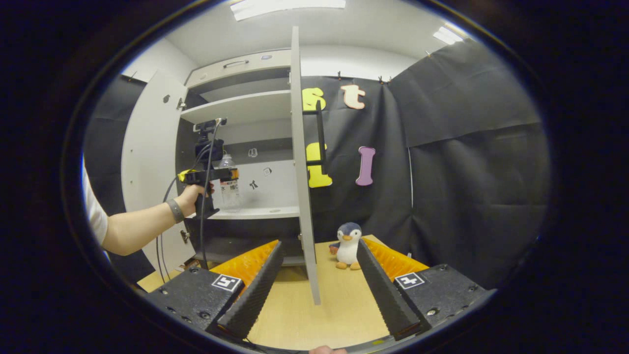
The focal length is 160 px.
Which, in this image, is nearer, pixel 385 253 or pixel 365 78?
pixel 385 253

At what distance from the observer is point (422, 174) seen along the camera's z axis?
2.828ft

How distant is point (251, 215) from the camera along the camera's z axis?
1.572 feet

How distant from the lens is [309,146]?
92.4 cm

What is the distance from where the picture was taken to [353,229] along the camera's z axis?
0.60m

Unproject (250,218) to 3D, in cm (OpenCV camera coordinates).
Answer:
(-21.5, 14.2, 47.9)

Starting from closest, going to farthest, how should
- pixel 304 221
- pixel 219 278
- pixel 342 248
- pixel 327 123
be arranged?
1. pixel 219 278
2. pixel 304 221
3. pixel 342 248
4. pixel 327 123

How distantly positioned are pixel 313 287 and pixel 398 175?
97.6cm

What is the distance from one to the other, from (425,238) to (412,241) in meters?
0.16

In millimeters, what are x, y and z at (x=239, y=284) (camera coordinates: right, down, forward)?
(-44, 68, 64)

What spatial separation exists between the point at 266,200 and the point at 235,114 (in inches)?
19.14

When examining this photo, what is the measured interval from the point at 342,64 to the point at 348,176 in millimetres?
1128

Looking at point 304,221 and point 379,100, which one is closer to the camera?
point 304,221

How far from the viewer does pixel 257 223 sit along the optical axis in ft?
2.63

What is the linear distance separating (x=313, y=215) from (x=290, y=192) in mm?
320

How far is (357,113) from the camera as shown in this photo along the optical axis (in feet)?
3.12

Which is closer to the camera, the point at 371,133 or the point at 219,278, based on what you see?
the point at 219,278

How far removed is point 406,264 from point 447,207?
927 mm

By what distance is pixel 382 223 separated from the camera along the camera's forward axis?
39.92 inches

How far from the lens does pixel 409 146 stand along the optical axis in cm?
93.5

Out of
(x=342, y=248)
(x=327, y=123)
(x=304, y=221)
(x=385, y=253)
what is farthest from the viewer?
(x=327, y=123)

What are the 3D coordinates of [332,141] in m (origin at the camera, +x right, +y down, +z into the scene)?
(0.107, -0.274, 0.939)

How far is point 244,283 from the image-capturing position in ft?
0.23
